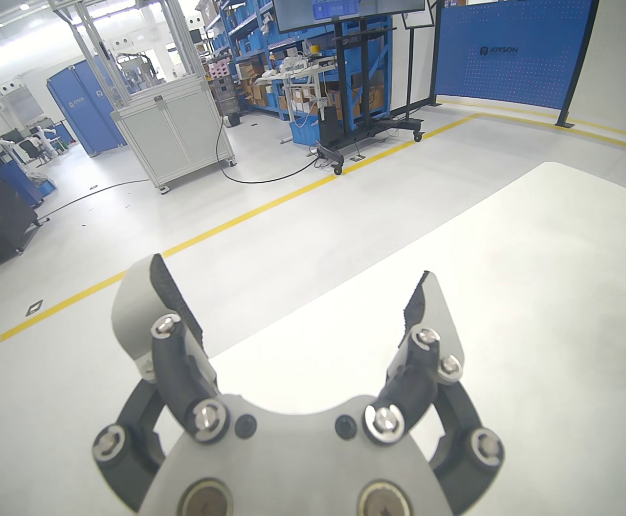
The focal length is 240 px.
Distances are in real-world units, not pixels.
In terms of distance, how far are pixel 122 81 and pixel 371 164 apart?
2358 mm

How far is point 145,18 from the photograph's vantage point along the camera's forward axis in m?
3.686

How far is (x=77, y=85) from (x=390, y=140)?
220.33 inches

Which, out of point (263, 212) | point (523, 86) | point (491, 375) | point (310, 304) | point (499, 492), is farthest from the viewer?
point (523, 86)

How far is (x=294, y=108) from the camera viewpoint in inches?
122.67

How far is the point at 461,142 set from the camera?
214.9cm

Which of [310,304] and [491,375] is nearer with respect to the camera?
[491,375]

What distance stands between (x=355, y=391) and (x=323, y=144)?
7.737 feet

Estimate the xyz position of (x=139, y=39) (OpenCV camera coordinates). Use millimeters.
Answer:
(-2869, -4005, 3810)

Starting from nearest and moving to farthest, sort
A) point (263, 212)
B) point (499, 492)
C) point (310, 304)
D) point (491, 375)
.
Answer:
1. point (499, 492)
2. point (491, 375)
3. point (310, 304)
4. point (263, 212)

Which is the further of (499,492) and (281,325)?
(281,325)

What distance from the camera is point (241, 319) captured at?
114.5cm

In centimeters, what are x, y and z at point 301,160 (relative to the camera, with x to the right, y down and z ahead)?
(2.0, -111.4, 253.2)

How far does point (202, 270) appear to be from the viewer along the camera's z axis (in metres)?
1.470

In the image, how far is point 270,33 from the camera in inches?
124.17

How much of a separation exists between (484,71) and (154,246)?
3.805 metres

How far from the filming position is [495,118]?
8.009 feet

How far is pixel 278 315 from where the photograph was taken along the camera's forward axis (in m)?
1.123

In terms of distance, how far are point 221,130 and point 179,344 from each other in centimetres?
305.6

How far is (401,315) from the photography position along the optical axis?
1.163ft

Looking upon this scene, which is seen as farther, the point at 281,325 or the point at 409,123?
the point at 409,123

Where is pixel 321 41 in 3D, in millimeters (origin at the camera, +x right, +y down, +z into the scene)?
(265, -2606, 2628)

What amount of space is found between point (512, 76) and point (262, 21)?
3080 millimetres
